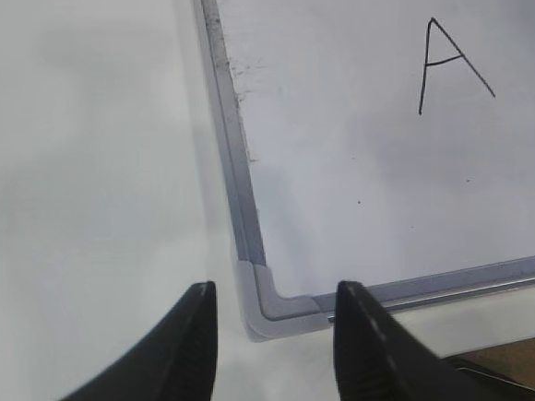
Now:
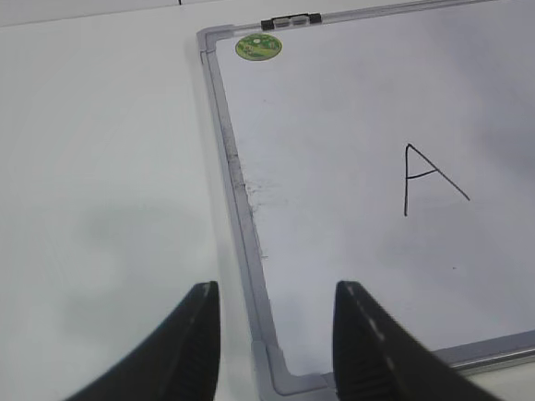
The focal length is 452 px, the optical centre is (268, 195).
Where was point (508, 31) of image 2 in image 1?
out of view
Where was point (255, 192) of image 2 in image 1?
[241, 74]
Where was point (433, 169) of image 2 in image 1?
[458, 54]
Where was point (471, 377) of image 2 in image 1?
[471, 301]
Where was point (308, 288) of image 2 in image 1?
[302, 199]
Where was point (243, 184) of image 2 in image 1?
[226, 63]
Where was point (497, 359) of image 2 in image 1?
[501, 284]
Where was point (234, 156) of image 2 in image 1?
[215, 22]
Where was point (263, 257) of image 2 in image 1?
[250, 161]
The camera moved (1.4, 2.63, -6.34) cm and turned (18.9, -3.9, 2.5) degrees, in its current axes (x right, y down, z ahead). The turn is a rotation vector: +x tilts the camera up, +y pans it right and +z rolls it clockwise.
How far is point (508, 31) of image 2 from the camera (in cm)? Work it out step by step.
Match in image 1: out of view, so can't triangulate
Estimated depth ~ 53.7 cm
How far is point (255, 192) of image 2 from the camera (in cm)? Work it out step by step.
Match in image 1: (241, 74)
Lens distortion: small
Corrected for the turn = (241, 74) rotated by (-18.9, 3.9, -2.5) degrees = (271, 227)
Disparity in y = 227 - 192 = 35 px
Pixels from centre = 227 - 195 = 32 px
Depth = (focal length * move down - pixels from centre * move ahead) / disparity = (452 * 2.63 - 32 * (-6.34)) / 35 = (1188.76 - (-202.88)) / 35 = 1391.64 / 35 = 39.8 cm
